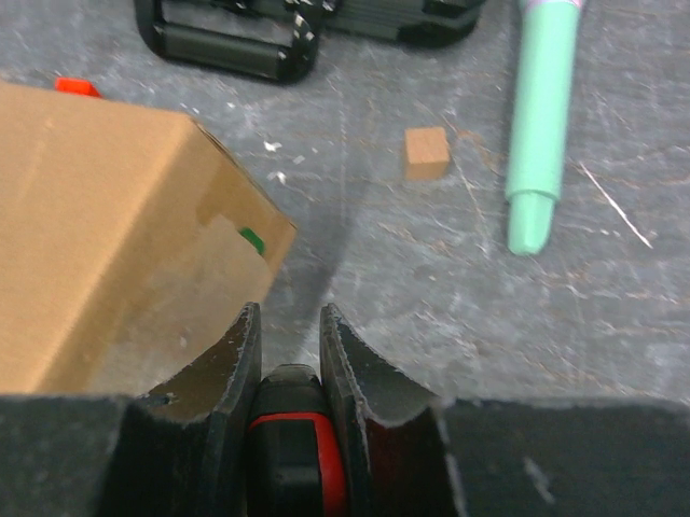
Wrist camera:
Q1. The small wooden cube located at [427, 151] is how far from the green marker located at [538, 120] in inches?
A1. Somewhere around 3 inches.

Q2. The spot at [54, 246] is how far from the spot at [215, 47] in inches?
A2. Somewhere around 9 inches.

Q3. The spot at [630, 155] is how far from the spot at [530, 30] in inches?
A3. Somewhere around 4 inches.

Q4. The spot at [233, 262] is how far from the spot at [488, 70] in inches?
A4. Somewhere around 10 inches.

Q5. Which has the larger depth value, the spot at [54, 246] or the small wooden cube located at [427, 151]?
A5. The small wooden cube located at [427, 151] is deeper.

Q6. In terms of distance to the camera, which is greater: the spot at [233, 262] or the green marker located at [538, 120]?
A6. The green marker located at [538, 120] lies farther out.

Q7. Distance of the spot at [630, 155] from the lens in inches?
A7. Somewhere near 13 inches.

